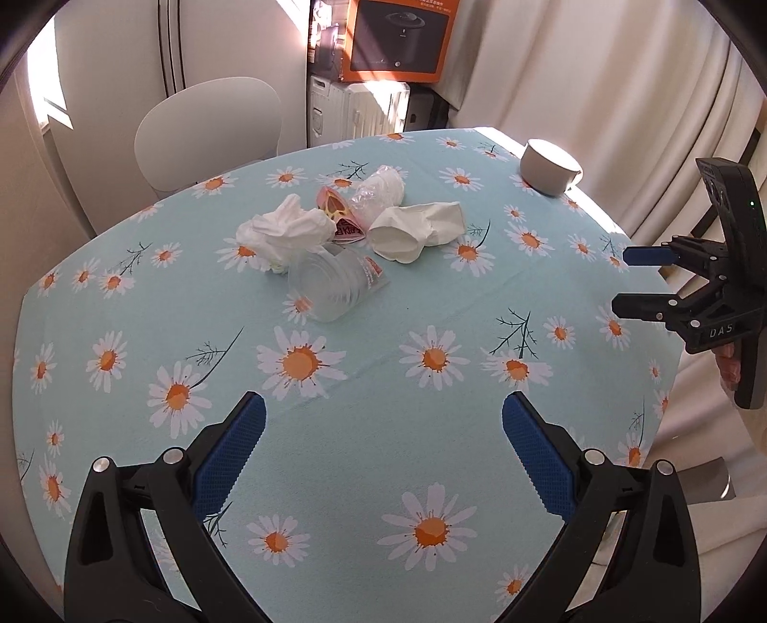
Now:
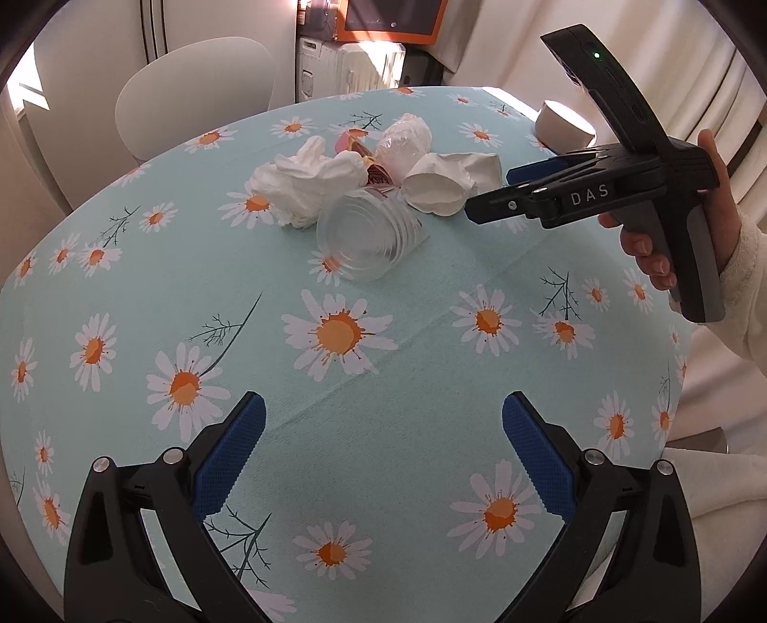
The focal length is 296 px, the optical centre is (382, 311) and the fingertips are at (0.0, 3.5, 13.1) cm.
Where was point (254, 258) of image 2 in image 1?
[240, 297]
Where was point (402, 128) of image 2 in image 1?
[372, 183]
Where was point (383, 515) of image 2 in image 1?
[322, 515]
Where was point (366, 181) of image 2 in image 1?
[332, 234]
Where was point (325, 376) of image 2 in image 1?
[285, 397]
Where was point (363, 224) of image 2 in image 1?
[321, 276]
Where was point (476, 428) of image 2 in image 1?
[412, 452]
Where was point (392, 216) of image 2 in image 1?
[342, 270]
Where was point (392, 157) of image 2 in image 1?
[361, 211]
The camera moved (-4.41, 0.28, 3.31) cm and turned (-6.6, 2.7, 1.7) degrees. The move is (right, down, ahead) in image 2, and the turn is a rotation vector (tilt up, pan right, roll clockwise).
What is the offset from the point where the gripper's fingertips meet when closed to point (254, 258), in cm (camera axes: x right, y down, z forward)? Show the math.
Same point in image 1: (240, 297)
Lens distortion: too large to triangulate
Depth by eye: about 19.5 cm
Right of the camera: about -9.1 cm
Down from the camera: about -3.8 cm
Offset = (right, down, depth) - fingertips = (-9.1, -3.8, 19.5) - (0.0, 3.5, 13.1) = (-9.1, -7.3, 6.4) cm
Between the fingers? no
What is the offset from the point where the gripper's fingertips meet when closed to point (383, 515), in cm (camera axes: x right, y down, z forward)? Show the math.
Same point in image 1: (322, 515)
Lens distortion: too large to triangulate
Depth by eye: about 13.5 cm
Right of the camera: about 0.1 cm
Down from the camera: about 11.2 cm
Offset = (right, down, depth) - fingertips = (0.1, 11.2, 13.5) - (0.0, 3.5, 13.1) = (0.1, 7.7, 0.4) cm
Between the fingers? no
